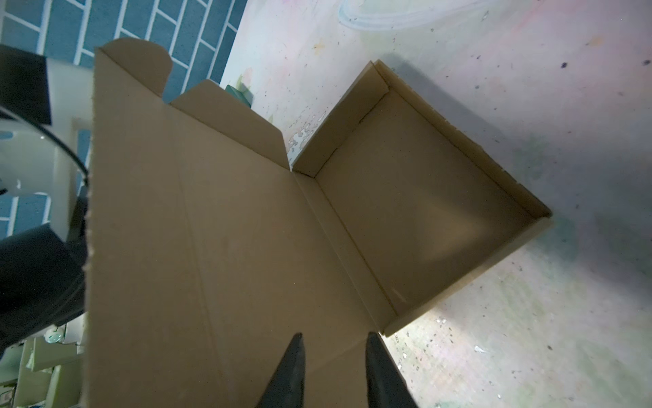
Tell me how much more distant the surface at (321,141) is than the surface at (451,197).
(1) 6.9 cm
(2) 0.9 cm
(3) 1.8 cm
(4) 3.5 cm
(1) 6.9 cm
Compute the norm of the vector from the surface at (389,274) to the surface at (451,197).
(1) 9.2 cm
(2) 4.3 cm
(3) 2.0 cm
(1) 9.2 cm
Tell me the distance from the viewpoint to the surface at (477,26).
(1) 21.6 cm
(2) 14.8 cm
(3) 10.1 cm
(1) 21.6 cm
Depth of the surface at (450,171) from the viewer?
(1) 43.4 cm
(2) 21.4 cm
(2) 21.4 cm
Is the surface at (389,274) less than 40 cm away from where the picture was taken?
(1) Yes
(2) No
(1) Yes
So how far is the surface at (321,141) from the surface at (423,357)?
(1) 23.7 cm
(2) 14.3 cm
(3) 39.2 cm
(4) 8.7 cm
(1) 23.7 cm
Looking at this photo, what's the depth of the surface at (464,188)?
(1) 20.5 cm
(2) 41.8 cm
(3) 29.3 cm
(1) 20.5 cm
